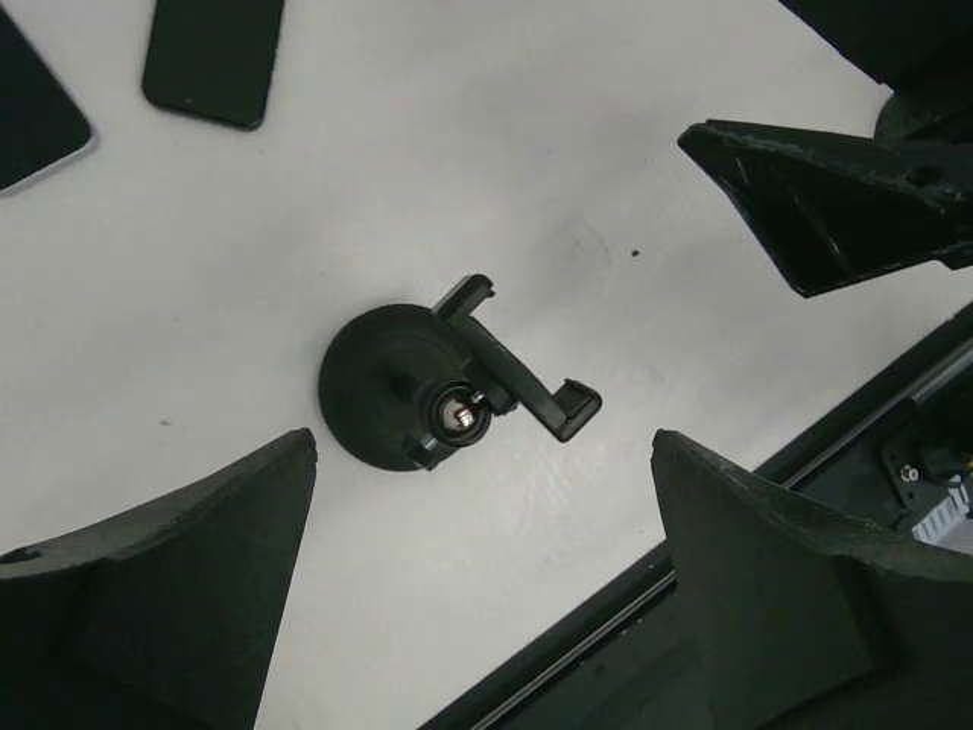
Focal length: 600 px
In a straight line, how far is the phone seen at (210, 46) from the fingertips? Distance is 35.2 cm.
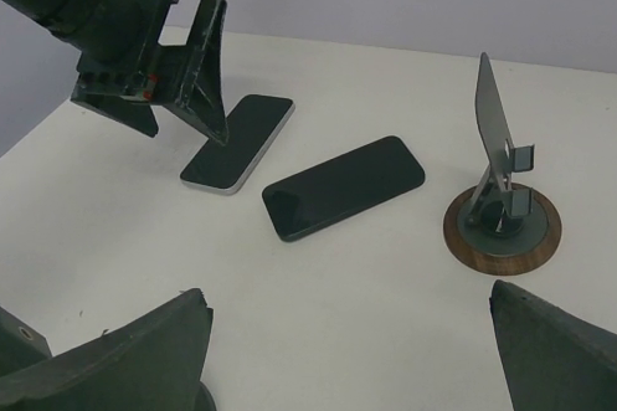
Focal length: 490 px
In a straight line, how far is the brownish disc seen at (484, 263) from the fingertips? Distance is 25.0 cm.
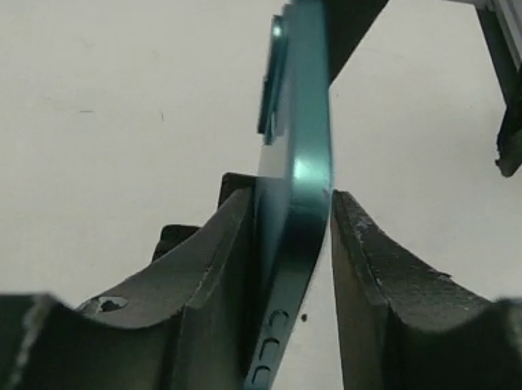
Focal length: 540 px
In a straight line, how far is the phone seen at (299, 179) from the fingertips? Distance is 5.3 cm.
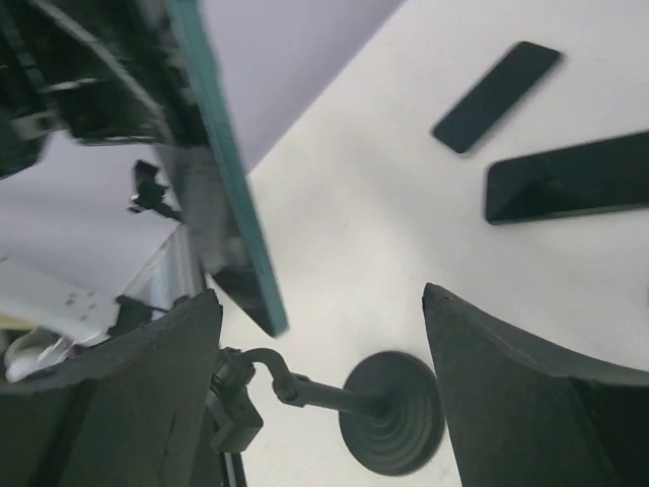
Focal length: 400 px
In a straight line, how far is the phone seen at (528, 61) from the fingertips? Distance is 42.3 cm.
